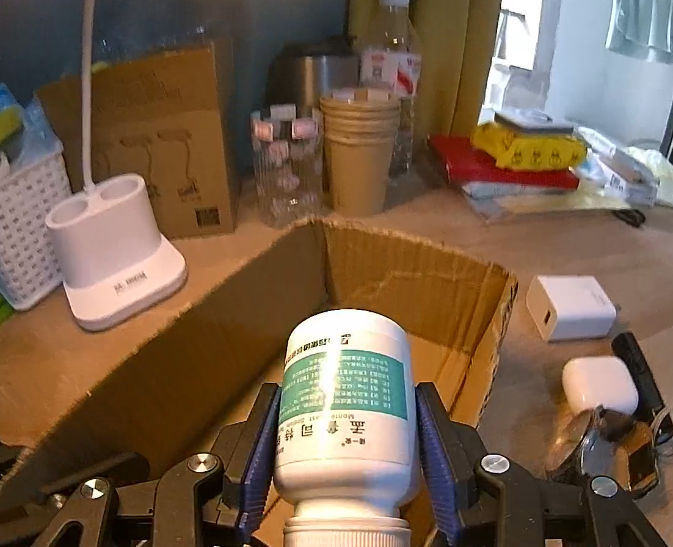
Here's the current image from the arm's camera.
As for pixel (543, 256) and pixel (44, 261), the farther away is pixel (543, 256).
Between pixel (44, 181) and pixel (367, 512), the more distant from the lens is pixel (44, 181).
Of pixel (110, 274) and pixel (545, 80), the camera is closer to pixel (110, 274).
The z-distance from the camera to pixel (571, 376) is 19 cm.
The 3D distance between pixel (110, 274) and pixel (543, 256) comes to 38 cm.
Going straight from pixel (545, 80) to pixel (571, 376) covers 230 cm.
